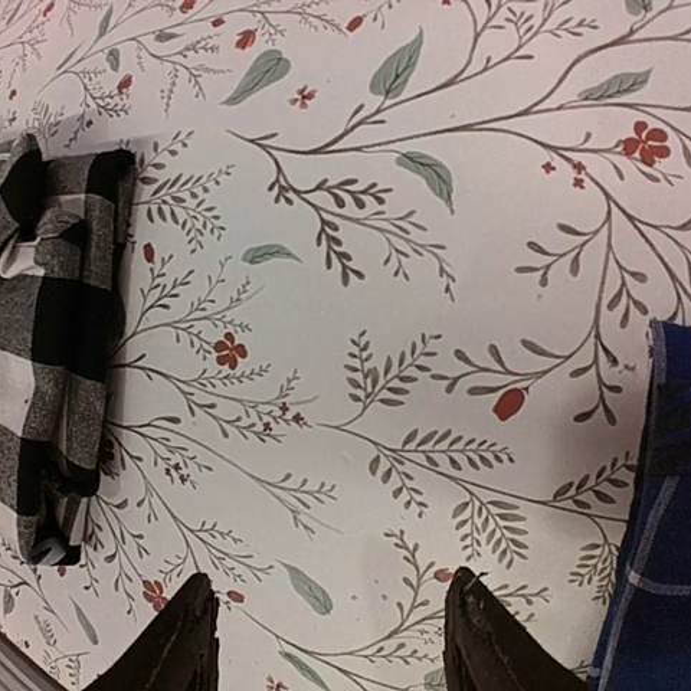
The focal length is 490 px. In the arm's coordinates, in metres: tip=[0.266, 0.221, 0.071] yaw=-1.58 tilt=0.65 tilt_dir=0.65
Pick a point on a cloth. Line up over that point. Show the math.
Cloth: at (12, 238)
Going straight down, the gripper lands at: (413, 513)
Offset right in the image ≈ -0.157 m
Offset up in the image ≈ 0.108 m
Image right, in the arm's axes = (cos(yaw), sin(yaw)) = (cos(-1.58), sin(-1.58)) = (-0.009, -1.000)
Image up, in the arm's axes = (-sin(yaw), cos(yaw)) = (1.000, -0.009)
Move = offset right × image right + offset up × image up = -0.157 × (-0.009, -1.000) + 0.108 × (1.000, -0.009) = (0.109, 0.156) m
New position = tip + move = (0.266, 0.221) + (0.109, 0.156) = (0.375, 0.377) m
Distance to move = √(0.109² + 0.156²) = 0.190 m
Lined up before the move (within 0.02 m)? 0.190 ≥ 0.02, so no
